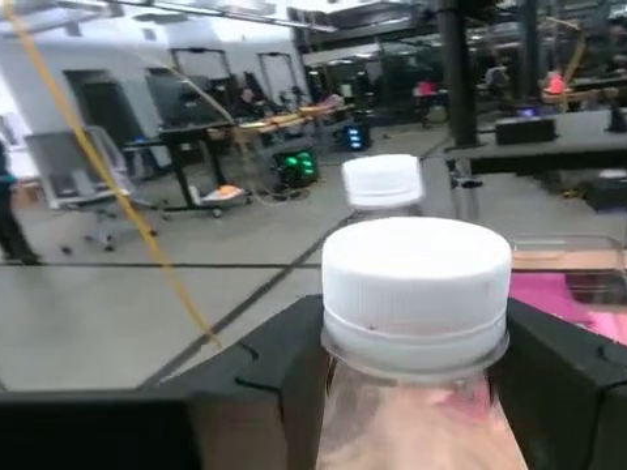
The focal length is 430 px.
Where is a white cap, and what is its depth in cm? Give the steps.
Location: (416, 269)
Opposite edges: (324, 299), (506, 299)
Apparent size = 506 − 324 = 182 px
Actual size ≈ 3.6 cm
Distance = focal length × actual size ÷ apparent size = 430 × 3.6 ÷ 182 = 8.5 cm
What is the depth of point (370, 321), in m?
0.081
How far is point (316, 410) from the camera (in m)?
0.089
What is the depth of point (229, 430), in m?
0.055
